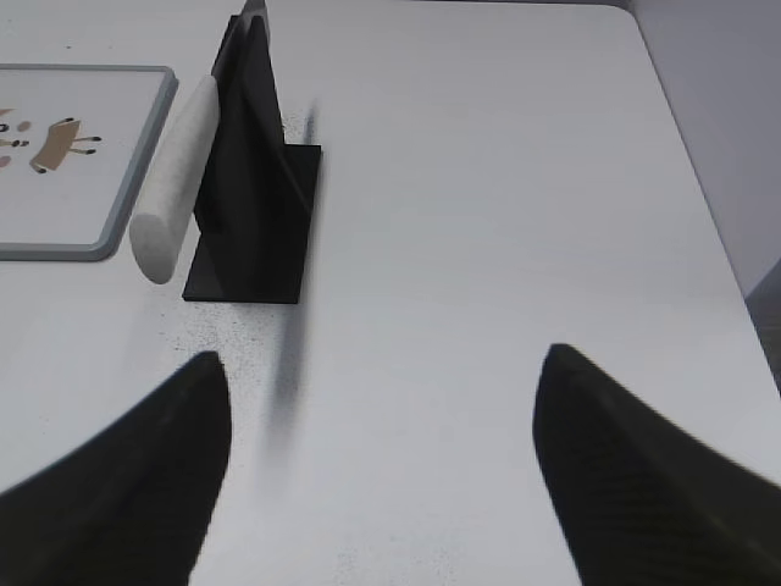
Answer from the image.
Prompt: To grasp the speckled off-white handle near (169, 192), what opening width is needed? Measure in centimetres. A rough figure will do. Tell me briefly.
Response: About 2 cm.

